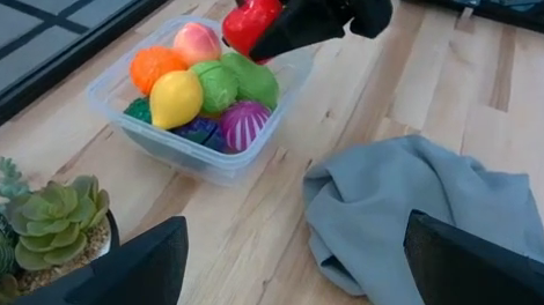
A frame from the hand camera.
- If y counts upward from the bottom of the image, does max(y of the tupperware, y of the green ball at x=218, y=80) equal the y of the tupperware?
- No.
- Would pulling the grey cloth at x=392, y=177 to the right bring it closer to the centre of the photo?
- No.
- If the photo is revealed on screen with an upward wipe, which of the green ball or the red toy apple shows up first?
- The green ball.
